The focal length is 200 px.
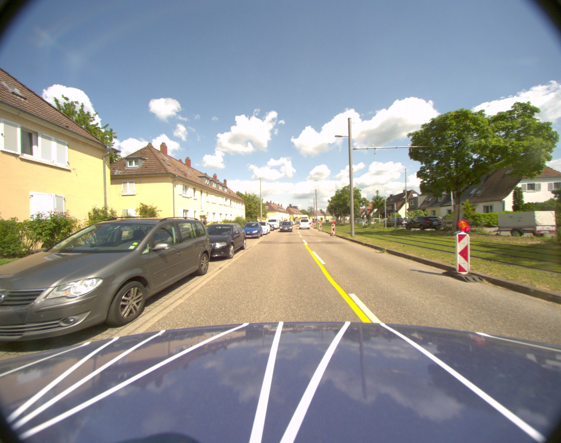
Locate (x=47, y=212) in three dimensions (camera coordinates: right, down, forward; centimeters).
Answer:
(-1107, -54, 932)

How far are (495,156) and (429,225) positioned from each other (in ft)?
25.8

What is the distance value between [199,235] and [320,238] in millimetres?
12310

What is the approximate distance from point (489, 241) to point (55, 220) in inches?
834

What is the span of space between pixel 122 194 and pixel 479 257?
2727 centimetres

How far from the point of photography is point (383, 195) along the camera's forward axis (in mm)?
32820

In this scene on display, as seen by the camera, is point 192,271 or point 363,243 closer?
point 192,271

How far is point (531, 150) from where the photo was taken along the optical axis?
12.6m

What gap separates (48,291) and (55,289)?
56 millimetres

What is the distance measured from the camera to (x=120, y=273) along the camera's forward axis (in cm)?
294

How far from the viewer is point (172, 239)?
4.37 metres

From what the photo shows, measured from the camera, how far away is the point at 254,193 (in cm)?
5926

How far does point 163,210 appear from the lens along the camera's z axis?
19.9m

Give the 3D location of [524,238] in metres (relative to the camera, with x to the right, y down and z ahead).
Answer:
(13.59, 0.85, 11.04)

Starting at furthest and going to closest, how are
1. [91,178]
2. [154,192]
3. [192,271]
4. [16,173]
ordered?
[154,192] > [91,178] > [16,173] > [192,271]

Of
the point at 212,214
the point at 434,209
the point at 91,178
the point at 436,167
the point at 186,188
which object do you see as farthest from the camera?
the point at 434,209

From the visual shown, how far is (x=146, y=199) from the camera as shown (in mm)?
20022

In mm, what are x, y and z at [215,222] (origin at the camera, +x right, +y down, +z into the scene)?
(-9527, -233, 28322)

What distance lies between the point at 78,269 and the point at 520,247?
15654 mm

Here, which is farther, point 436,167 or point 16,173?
point 436,167

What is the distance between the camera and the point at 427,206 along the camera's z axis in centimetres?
4177

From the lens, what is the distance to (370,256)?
8558 millimetres

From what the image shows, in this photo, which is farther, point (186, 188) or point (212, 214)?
point (212, 214)
